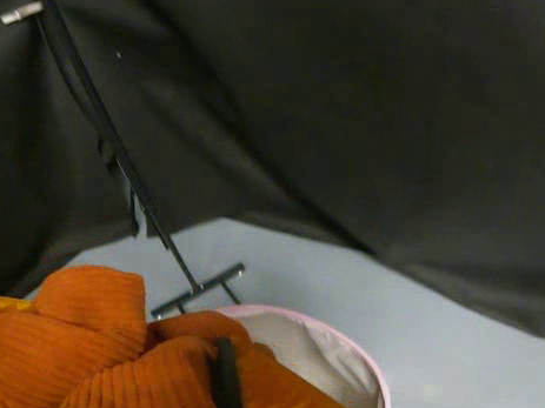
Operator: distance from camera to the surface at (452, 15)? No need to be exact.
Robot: 443 millimetres or so.
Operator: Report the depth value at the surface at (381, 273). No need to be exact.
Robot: Roughly 1155 millimetres.
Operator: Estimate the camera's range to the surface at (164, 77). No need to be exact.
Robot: Roughly 872 millimetres.
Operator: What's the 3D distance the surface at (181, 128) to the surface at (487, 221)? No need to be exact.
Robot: 836 millimetres
